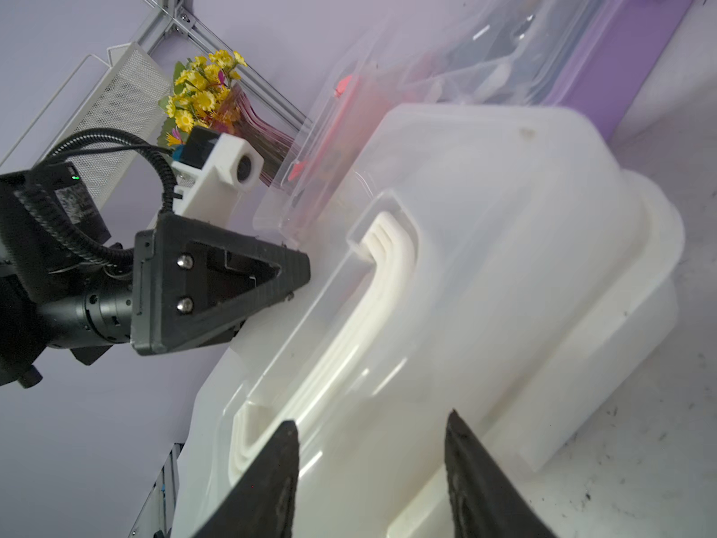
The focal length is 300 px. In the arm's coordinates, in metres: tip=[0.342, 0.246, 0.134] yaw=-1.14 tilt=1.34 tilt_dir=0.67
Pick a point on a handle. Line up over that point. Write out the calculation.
Handle: at (357, 330)
Where the gripper would land: (440, 460)
Offset right in the image ≈ 0.007 m, ignoring height (the point only appears left of the landing spot because of the viewpoint)
Offset up in the image ≈ 0.028 m
Image right, in the arm's axes = (cos(yaw), sin(yaw)) = (cos(-1.14), sin(-1.14)) = (0.418, -0.909)
Image up, in the arm's axes = (-sin(yaw), cos(yaw)) = (0.909, 0.418)
Move = offset right * image right + offset up * image up = 0.007 * (0.418, -0.909) + 0.028 * (0.909, 0.418) = (0.028, 0.005) m
Goal = tip + move = (0.342, 0.246) + (0.028, 0.005) = (0.370, 0.251) m
Length of the move = sqrt(0.028^2 + 0.005^2) = 0.028 m
Lined up before moving (within 0.02 m)? 0.028 >= 0.02, so no
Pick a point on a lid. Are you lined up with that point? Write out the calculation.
Lid: at (478, 233)
Where the gripper would land: (440, 460)
Offset right in the image ≈ 0.054 m
Offset up in the image ≈ 0.042 m
Image right, in the arm's axes = (cos(yaw), sin(yaw)) = (cos(-1.14), sin(-1.14)) = (0.418, -0.909)
Image up, in the arm's axes = (-sin(yaw), cos(yaw)) = (0.909, 0.418)
Move = offset right * image right + offset up * image up = 0.054 * (0.418, -0.909) + 0.042 * (0.909, 0.418) = (0.061, -0.032) m
Goal = tip + move = (0.342, 0.246) + (0.061, -0.032) = (0.403, 0.214) m
Length of the move = sqrt(0.061^2 + (-0.032)^2) = 0.069 m
Lined up (within 0.02 m)? 0.069 >= 0.02, so no
